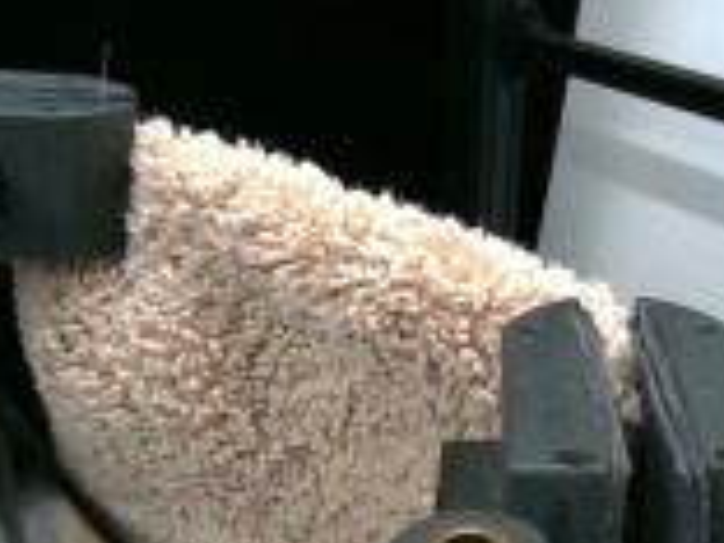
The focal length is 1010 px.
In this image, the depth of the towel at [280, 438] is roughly 0.168 m.
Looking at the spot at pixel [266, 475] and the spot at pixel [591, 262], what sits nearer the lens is the spot at pixel [266, 475].
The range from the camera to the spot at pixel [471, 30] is 1.293 m.
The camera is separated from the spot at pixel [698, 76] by 1.091 m.
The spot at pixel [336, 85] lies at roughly 1.433 m from the camera.
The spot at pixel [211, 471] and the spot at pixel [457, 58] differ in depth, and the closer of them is the spot at pixel [211, 471].
